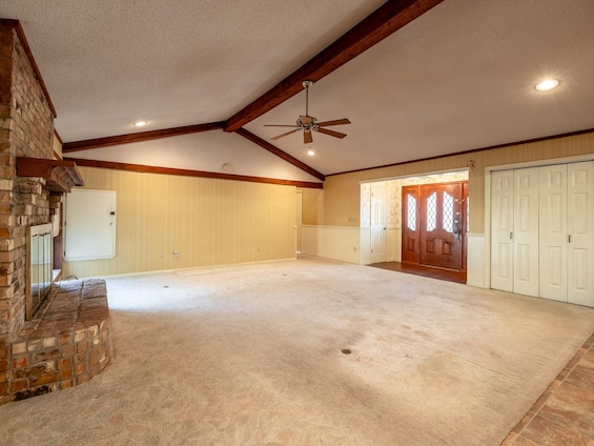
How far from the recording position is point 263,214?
766cm

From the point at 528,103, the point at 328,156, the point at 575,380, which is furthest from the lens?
the point at 328,156

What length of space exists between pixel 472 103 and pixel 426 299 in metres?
2.82

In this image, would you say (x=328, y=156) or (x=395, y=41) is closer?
(x=395, y=41)

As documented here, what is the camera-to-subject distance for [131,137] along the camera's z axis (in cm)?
557

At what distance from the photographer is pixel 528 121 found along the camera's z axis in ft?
14.2

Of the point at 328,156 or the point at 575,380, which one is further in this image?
the point at 328,156

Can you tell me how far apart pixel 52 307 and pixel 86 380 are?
0.91 m

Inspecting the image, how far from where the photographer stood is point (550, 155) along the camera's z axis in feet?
15.2

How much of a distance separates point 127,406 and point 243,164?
592cm

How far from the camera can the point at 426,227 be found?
780 centimetres

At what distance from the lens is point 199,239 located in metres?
6.62

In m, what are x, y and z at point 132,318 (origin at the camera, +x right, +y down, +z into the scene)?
(-1.93, 1.12, 3.39)

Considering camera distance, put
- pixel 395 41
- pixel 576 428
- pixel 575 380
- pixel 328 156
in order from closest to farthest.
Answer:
pixel 576 428 < pixel 575 380 < pixel 395 41 < pixel 328 156

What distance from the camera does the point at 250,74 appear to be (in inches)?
147

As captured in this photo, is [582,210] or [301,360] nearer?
[301,360]

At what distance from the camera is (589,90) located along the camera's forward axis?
11.6 ft

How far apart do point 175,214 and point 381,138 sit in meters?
4.53

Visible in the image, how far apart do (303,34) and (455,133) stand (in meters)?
3.34

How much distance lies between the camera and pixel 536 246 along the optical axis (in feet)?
15.7

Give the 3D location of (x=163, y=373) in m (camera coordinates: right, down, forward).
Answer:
(-1.03, 1.16, 2.23)

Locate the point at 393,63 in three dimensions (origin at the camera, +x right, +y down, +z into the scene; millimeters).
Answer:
(1136, -1888, 3545)

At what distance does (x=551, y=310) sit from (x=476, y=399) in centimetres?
296
